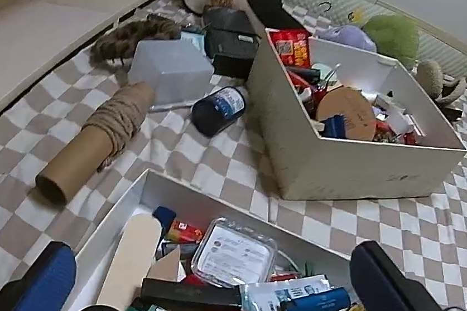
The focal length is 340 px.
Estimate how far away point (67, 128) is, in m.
0.40
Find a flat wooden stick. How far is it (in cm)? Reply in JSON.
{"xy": [130, 263], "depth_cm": 28.1}
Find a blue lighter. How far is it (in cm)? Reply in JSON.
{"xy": [317, 303], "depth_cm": 27.2}
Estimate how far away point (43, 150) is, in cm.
37.0
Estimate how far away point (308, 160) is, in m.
0.39
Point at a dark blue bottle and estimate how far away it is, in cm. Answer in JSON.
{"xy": [219, 110], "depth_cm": 45.8}
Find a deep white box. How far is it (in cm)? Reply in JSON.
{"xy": [359, 157], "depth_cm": 39.6}
